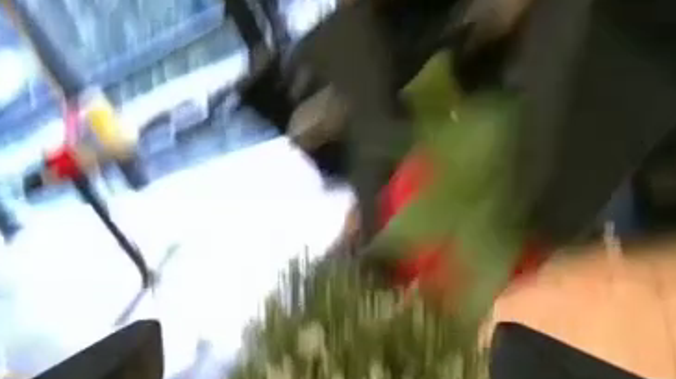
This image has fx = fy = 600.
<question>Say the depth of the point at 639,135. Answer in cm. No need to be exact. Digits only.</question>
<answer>12</answer>
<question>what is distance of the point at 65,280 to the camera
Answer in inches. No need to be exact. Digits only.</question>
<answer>145</answer>
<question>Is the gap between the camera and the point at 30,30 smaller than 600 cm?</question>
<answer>Yes.</answer>
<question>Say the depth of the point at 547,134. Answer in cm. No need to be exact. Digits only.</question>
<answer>11</answer>
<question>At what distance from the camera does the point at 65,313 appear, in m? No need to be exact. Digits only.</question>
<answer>3.26</answer>
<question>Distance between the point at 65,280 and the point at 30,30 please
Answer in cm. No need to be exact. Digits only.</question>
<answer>156</answer>
